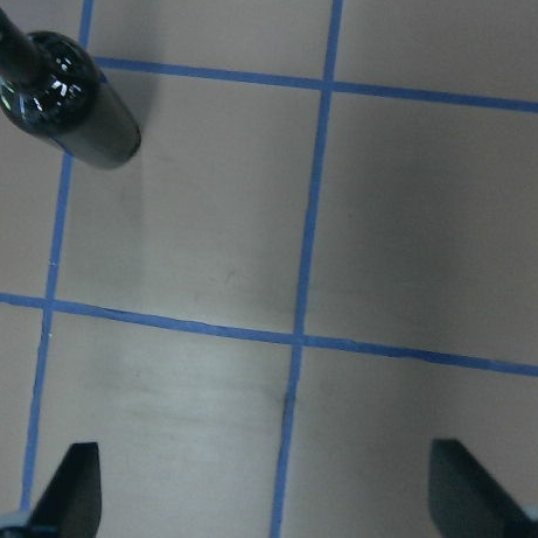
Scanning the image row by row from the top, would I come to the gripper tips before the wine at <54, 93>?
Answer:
no
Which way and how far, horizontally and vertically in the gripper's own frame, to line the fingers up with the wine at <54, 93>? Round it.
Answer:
left 5 inches and up 6 inches
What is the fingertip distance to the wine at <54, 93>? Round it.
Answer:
11 inches
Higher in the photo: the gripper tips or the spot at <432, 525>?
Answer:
the gripper tips
